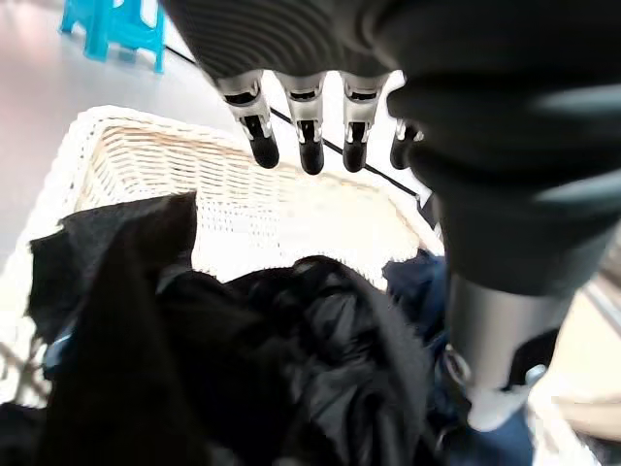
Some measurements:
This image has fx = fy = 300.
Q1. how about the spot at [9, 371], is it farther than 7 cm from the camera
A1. yep

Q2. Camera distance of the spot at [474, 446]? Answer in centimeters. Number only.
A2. 11.5

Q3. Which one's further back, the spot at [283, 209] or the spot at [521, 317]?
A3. spot at [283, 209]

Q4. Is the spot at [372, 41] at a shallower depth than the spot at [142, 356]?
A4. yep

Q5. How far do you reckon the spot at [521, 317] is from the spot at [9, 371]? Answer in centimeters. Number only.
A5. 20.0

